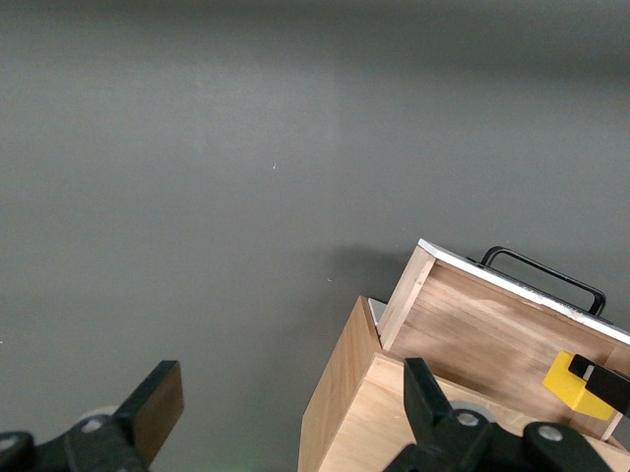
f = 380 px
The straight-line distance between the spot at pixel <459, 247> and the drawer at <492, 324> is 6 in.
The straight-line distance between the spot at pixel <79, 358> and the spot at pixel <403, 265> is 23 in.
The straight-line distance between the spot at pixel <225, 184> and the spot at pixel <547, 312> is 19 in.
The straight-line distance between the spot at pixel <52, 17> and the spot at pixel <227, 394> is 26 in.
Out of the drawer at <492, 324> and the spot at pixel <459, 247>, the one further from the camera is the spot at pixel <459, 247>.
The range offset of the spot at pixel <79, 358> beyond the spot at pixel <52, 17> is 4 in.
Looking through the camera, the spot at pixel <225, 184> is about 24 in away.
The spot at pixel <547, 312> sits 19 in from the camera.
